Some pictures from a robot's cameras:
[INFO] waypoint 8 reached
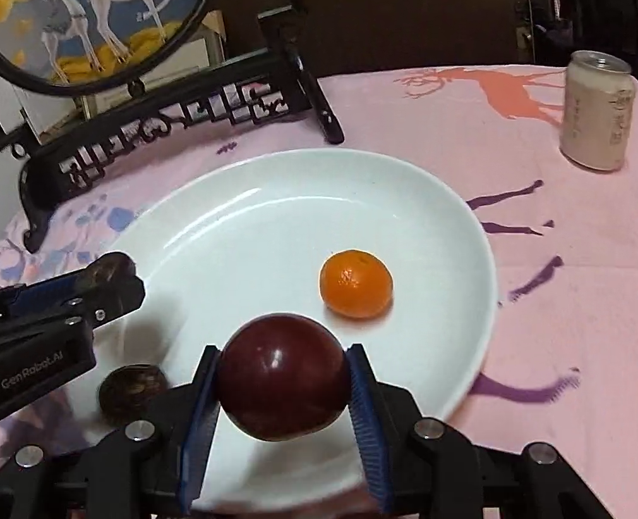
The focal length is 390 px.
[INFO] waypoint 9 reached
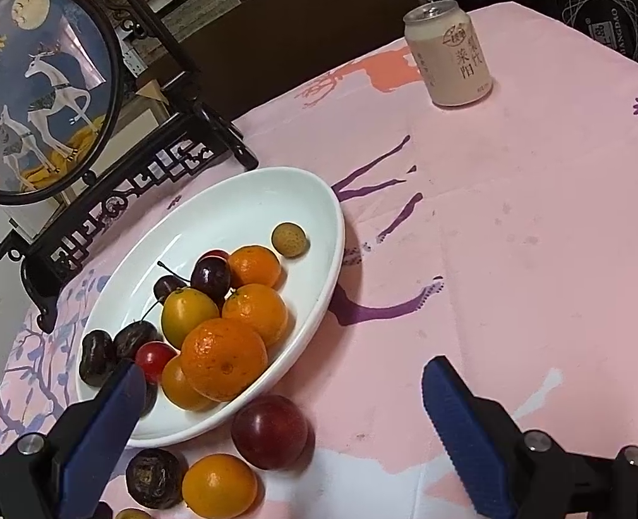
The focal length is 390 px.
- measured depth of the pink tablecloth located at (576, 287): 16.6 centimetres
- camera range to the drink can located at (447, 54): 28.5 centimetres
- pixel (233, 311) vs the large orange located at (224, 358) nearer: The large orange located at (224, 358)
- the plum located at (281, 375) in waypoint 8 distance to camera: 10.0 centimetres
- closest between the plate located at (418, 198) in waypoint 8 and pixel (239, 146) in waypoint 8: The plate located at (418, 198) in waypoint 8
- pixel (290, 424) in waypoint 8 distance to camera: 10.2 centimetres
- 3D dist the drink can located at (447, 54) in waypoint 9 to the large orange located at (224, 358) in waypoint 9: 29.1 centimetres
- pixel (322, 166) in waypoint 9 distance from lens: 36.3 centimetres
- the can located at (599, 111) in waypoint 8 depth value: 22.7 centimetres
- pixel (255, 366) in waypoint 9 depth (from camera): 19.1 centimetres
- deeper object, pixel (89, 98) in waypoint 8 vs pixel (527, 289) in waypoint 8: Pixel (89, 98) in waypoint 8
